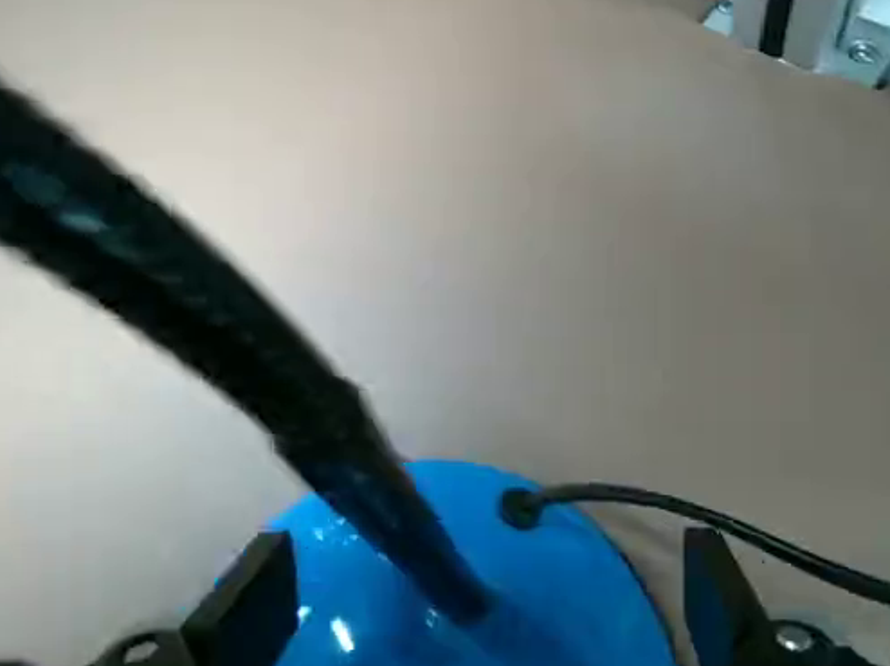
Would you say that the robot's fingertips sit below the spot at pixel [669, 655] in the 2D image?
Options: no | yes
no
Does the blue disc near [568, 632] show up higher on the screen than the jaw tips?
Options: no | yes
no
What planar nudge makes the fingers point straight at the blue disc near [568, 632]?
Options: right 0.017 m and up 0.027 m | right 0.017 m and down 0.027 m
right 0.017 m and down 0.027 m
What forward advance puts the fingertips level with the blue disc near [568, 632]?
0.006 m
